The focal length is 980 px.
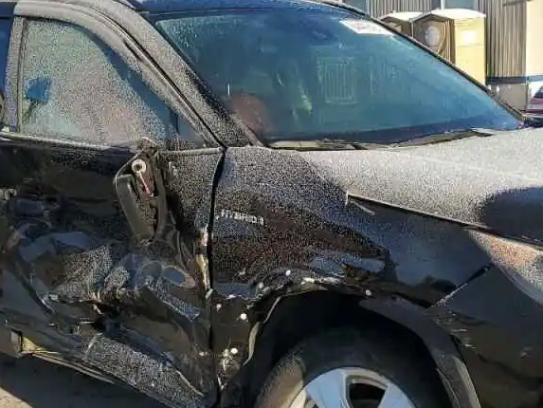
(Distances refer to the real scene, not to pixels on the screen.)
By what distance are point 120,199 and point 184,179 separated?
0.78 feet

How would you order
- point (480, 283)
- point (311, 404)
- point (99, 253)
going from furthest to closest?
point (99, 253) → point (311, 404) → point (480, 283)

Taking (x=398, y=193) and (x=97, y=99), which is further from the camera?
(x=97, y=99)

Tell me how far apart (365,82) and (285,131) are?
695 millimetres

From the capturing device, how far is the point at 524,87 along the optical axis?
20.0 metres

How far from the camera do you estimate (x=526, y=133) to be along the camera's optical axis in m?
3.77

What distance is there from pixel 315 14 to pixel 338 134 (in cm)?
103

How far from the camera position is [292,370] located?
120 inches

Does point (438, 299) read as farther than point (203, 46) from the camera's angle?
No

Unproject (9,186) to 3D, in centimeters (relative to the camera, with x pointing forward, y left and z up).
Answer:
(404, 106, 7)

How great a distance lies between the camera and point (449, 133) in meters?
3.67

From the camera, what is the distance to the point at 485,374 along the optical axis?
2547mm

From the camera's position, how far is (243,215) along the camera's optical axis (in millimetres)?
3154

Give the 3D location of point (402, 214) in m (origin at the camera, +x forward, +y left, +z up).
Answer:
(2.79, -0.37, -0.03)

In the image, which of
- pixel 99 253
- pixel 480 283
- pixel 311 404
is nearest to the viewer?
pixel 480 283

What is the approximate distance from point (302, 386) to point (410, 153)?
0.85 metres

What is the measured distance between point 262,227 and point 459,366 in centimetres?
81

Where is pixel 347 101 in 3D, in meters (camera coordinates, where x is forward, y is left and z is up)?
(3.77, -0.29, 0.39)

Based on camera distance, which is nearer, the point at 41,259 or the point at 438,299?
the point at 438,299

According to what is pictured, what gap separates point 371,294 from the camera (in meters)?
2.79

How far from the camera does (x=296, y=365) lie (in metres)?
3.04

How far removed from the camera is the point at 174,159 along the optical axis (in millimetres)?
3371

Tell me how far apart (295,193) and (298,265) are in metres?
0.23
